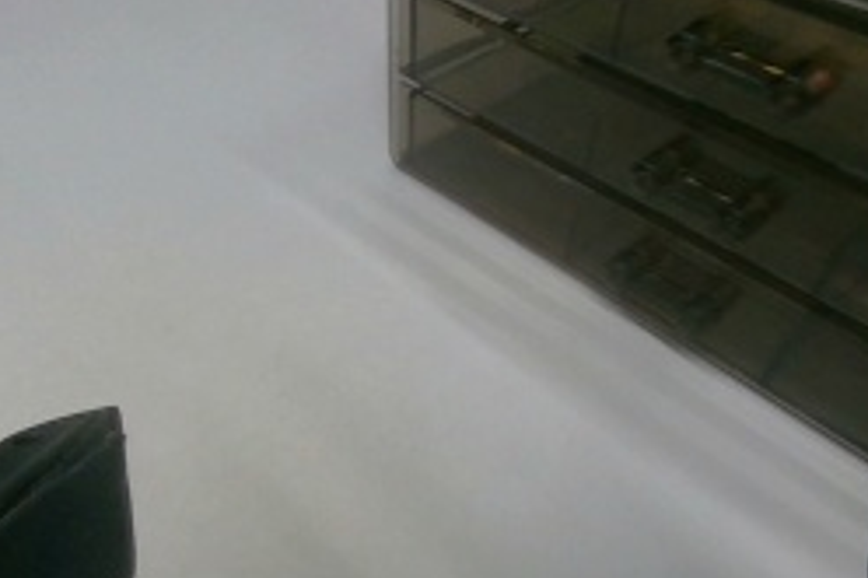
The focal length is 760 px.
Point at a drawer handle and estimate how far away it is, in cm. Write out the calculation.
Location: (715, 43)
Opposite edges: (670, 35), (828, 92)
Size in pixels = √((828 - 670)² + (92 - 35)²) = 168 px
Actual size ≈ 3.6 cm
Depth = focal length · actual size / size in pixels = 760 · 3.6 / 168 = 16.3 cm
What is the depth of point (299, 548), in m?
0.185
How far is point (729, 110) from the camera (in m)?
0.177
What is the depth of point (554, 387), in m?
0.216
